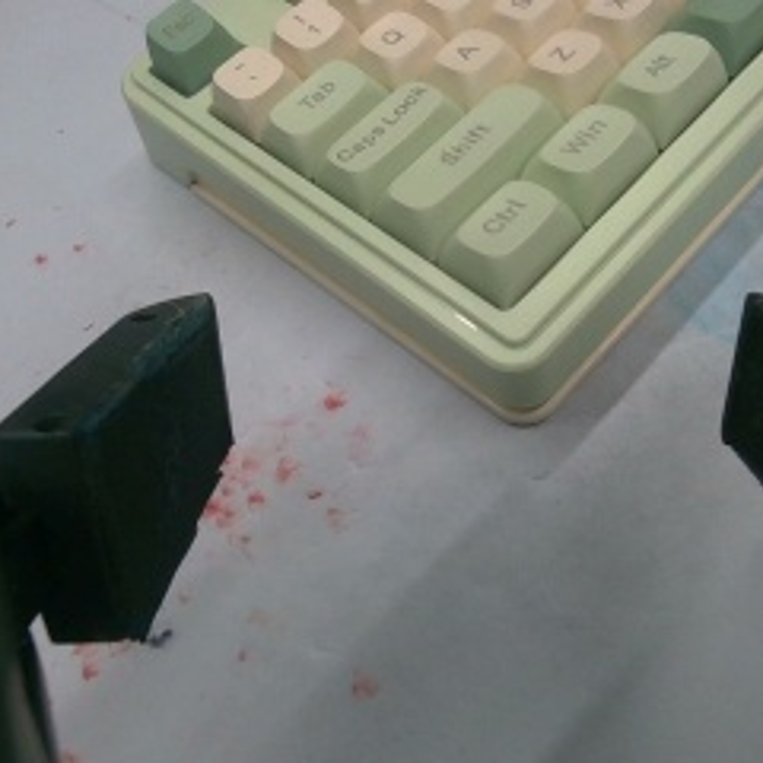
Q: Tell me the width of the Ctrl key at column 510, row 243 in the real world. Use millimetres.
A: 22
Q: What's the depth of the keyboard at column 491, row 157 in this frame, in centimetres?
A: 13.3
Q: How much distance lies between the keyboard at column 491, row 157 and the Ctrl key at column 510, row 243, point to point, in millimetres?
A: 21
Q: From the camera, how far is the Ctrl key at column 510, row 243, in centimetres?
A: 12.3
